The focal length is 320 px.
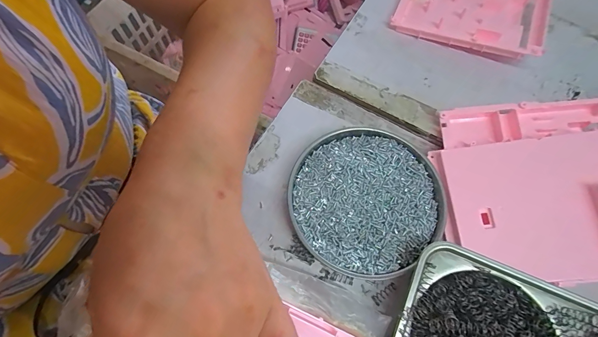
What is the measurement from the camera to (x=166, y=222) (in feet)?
0.470

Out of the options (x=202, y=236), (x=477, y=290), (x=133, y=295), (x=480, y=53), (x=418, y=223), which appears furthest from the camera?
(x=480, y=53)

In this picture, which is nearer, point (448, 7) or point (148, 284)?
point (148, 284)

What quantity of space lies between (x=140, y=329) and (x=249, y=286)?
47mm

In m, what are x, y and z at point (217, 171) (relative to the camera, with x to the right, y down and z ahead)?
(-0.044, 0.002, 0.171)

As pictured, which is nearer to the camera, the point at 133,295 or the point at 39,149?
the point at 133,295

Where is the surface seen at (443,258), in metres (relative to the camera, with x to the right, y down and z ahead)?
(0.108, 0.067, 0.240)

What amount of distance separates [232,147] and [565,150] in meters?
0.280

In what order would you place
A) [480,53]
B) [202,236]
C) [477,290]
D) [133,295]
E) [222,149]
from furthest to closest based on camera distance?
1. [480,53]
2. [477,290]
3. [222,149]
4. [202,236]
5. [133,295]

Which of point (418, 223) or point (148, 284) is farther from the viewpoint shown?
point (418, 223)

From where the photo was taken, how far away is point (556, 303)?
22.3 centimetres

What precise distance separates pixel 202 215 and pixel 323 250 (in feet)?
0.477

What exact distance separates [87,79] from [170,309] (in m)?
0.154

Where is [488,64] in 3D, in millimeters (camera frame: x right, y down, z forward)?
(217, -119, 367)

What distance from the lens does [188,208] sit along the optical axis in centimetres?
15.1

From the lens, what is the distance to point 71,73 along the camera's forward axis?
0.185m

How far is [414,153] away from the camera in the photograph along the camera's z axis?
301 millimetres

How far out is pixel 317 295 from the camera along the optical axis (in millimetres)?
245

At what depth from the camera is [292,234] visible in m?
0.292

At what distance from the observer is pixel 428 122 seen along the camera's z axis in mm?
329

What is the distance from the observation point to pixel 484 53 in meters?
0.356

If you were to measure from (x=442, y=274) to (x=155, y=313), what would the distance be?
19.8cm
